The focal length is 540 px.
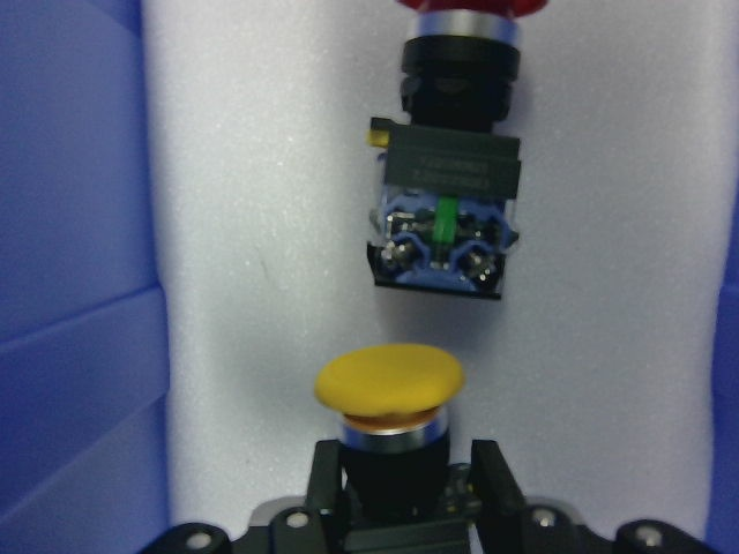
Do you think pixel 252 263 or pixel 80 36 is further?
pixel 252 263

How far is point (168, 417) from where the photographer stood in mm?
166

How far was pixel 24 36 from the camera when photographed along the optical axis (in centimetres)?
10.5

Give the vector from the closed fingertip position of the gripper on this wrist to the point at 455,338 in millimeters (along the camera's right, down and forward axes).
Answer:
(13, -39, 4)

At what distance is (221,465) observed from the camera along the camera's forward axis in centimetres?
16.9

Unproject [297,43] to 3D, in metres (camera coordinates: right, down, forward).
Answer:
(-0.021, -0.067, 0.152)

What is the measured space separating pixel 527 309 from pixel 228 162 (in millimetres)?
99

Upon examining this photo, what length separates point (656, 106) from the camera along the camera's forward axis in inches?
6.04

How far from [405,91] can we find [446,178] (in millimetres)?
25

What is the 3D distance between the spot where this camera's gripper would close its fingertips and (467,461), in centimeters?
2.0

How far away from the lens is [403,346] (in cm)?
15.6

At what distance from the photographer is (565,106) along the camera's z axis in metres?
0.154

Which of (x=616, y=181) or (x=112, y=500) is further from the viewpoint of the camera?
(x=616, y=181)

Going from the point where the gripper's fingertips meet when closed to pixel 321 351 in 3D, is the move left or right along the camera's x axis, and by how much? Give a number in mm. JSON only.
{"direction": "left", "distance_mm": 28}

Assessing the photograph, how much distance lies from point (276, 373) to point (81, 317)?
60 millimetres

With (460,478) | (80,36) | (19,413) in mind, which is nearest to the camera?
(19,413)

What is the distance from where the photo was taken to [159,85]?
15.4cm

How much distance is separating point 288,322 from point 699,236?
0.125 metres

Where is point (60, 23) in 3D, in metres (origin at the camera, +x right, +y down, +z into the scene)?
(-0.068, -0.056, 0.116)

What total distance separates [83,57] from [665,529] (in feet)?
0.531

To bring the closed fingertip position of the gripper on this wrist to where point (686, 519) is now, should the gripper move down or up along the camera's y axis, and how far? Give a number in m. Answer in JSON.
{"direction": "down", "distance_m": 0.019}

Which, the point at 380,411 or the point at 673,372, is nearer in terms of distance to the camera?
the point at 380,411

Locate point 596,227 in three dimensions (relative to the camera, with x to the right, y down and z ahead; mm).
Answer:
(66, -15, 159)

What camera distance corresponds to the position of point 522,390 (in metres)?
0.166

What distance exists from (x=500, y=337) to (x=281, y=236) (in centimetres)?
7.3

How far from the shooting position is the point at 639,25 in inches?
5.92

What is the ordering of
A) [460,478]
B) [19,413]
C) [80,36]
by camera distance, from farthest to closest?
[460,478] → [80,36] → [19,413]
